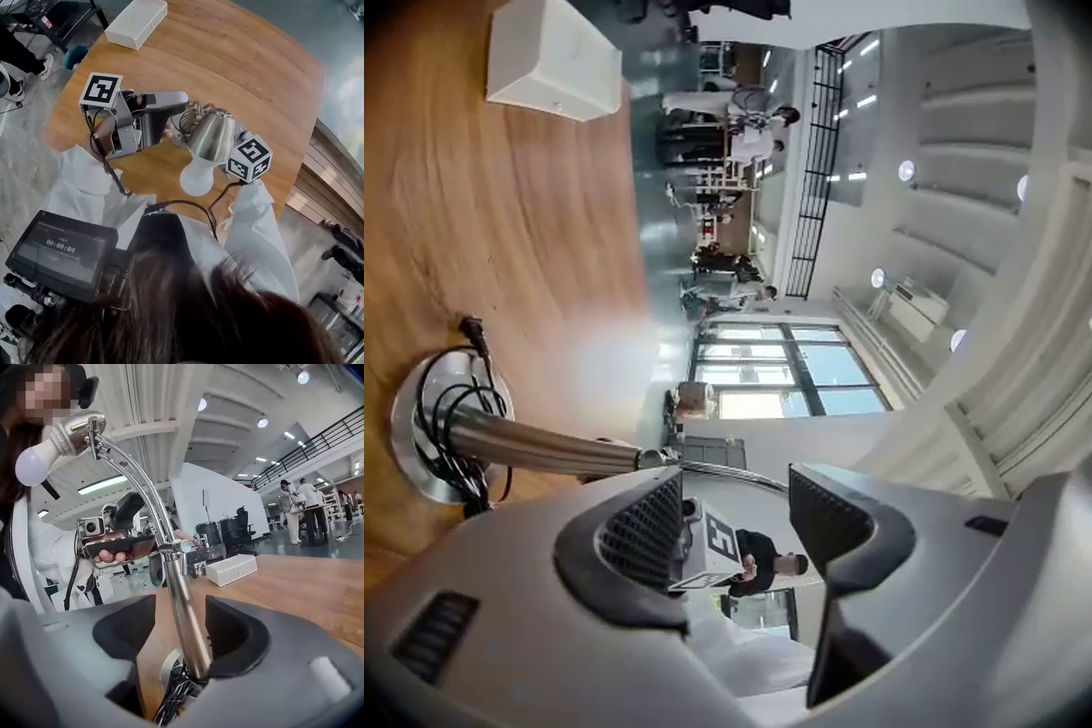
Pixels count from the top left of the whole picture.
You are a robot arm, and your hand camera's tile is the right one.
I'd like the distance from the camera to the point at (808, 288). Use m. about 6.443 meters
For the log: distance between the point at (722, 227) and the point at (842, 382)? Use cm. about 609.7 centimeters
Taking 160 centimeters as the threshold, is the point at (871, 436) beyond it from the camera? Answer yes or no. yes
